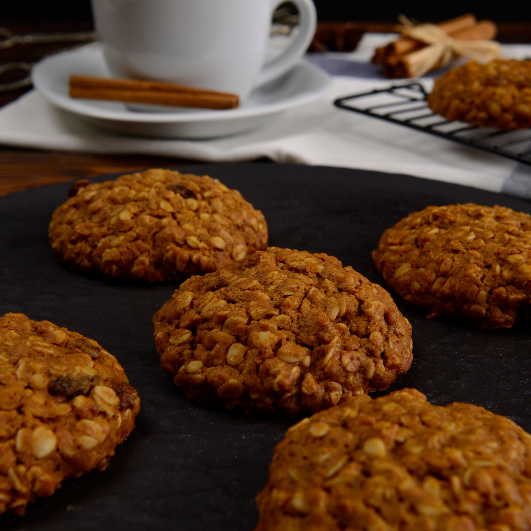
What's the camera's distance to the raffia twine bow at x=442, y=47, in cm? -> approximately 53.6cm
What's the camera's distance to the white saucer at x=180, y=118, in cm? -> approximately 40.0cm
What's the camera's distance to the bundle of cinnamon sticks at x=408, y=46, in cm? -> approximately 54.1cm
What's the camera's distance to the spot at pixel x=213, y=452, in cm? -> approximately 26.9cm
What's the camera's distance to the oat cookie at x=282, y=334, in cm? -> approximately 28.2cm
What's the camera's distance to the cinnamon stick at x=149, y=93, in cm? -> approximately 41.0cm
